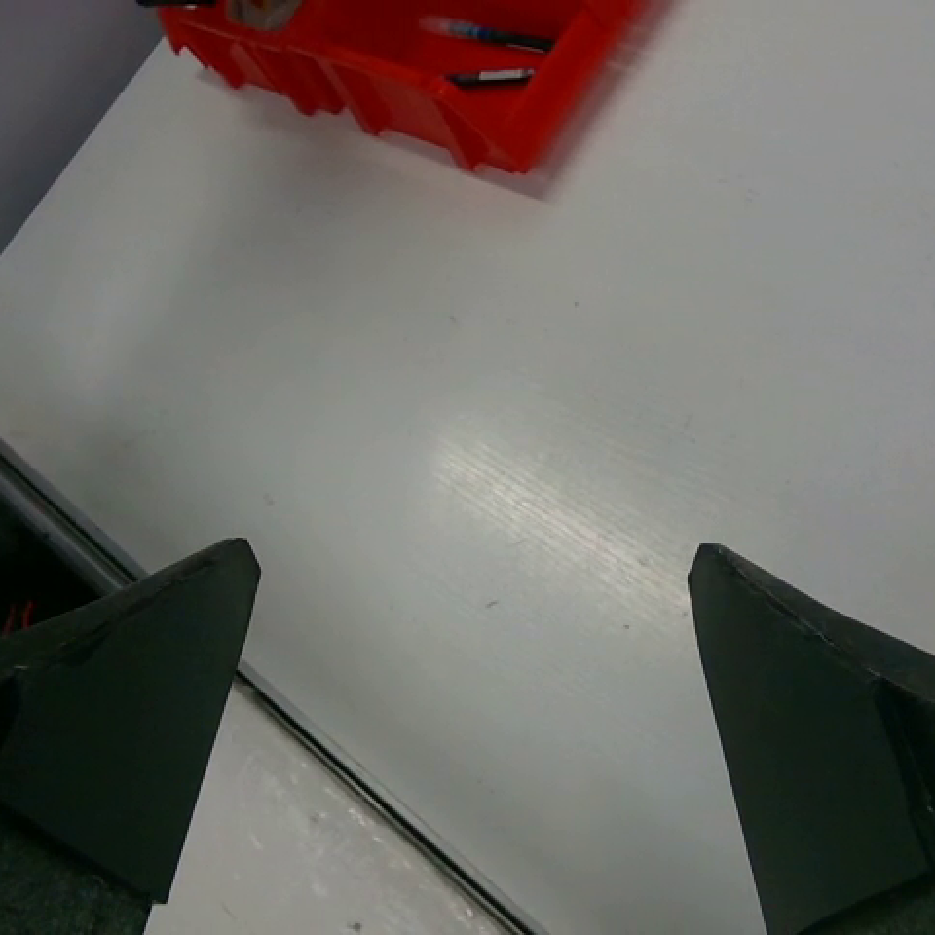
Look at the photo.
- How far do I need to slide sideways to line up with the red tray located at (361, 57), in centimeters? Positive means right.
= -8.0
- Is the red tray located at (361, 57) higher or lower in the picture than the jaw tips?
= Higher.
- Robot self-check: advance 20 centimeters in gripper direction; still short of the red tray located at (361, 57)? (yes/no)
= Yes.
